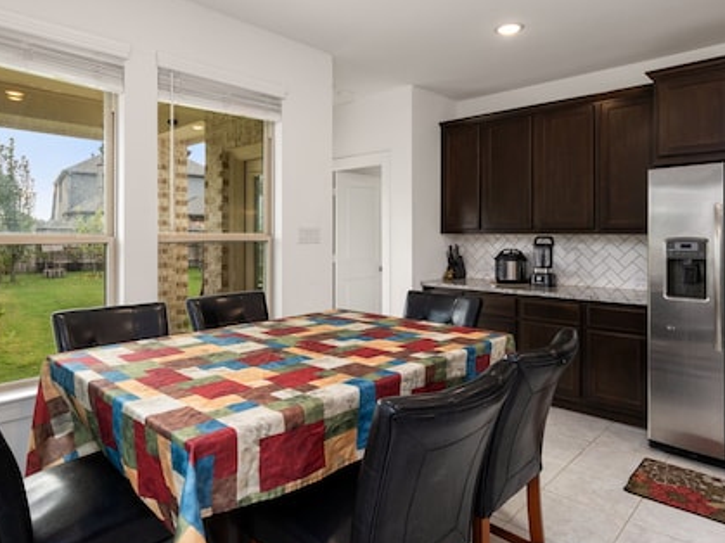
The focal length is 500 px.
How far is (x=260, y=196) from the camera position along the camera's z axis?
3.54 metres

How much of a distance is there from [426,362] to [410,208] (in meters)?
3.00

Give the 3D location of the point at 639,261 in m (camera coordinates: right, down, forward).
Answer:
(2.20, -0.09, 4.08)

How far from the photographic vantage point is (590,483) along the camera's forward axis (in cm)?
289

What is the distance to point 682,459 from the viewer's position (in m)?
3.24

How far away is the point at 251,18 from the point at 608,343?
131 inches

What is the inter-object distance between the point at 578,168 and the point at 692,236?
1182mm

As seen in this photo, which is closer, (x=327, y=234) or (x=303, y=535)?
(x=303, y=535)

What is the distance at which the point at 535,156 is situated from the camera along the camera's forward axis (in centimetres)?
429

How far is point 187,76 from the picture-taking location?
2944mm

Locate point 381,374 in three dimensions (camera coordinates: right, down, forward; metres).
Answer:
(0.06, 0.32, 1.63)

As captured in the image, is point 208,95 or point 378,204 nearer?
point 208,95

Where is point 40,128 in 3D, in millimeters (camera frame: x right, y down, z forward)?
(-1657, -736, 2510)

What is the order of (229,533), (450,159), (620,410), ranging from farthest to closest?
(450,159) → (620,410) → (229,533)

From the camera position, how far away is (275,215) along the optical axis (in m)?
3.50

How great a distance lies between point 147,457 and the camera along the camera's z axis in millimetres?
1246

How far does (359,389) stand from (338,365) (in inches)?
10.2

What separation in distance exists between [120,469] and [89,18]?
7.42 feet

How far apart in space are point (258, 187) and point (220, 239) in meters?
0.51

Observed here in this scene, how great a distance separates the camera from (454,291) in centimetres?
457

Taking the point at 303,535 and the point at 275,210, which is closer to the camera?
the point at 303,535

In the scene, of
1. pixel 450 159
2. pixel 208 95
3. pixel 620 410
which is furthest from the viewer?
pixel 450 159

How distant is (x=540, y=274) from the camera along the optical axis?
4.49 meters
